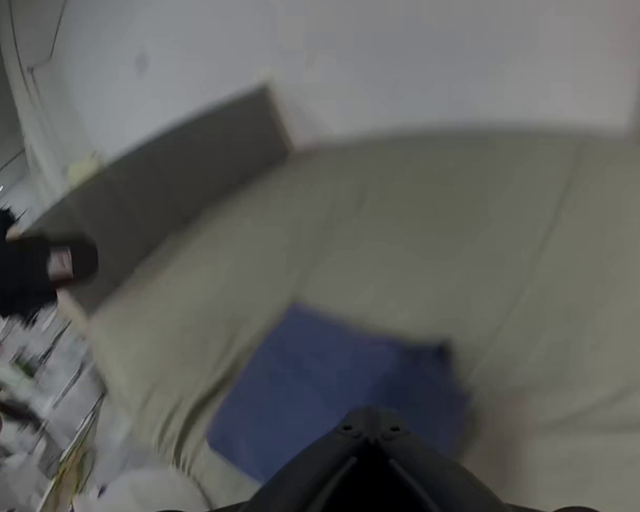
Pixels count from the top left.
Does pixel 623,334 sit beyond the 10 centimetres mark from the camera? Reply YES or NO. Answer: YES
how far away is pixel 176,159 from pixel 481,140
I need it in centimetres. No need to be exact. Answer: ~96 centimetres
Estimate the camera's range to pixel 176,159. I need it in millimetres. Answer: ~965 millimetres
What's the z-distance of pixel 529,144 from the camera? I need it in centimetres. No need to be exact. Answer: ~56 centimetres
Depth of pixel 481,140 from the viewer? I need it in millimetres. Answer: ~656 millimetres
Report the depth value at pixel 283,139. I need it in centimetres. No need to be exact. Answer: ~131 centimetres
